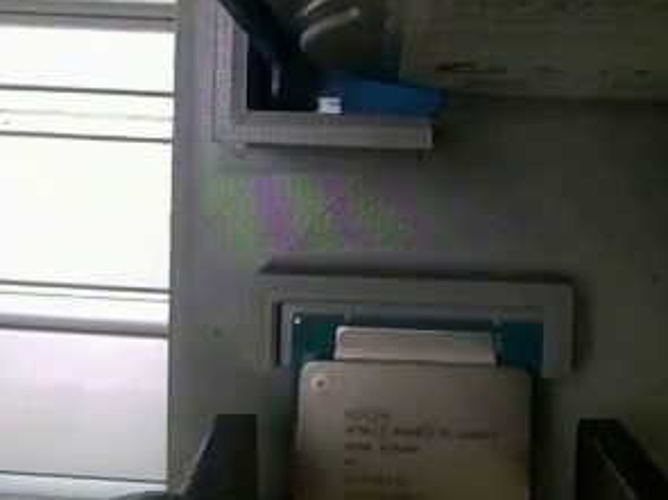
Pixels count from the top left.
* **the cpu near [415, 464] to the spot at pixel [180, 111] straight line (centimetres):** 7.9
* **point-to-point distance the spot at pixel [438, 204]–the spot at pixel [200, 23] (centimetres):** 5.7
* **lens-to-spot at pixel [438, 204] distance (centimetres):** 16.8
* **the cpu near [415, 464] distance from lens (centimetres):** 16.1
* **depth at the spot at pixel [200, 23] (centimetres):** 16.8
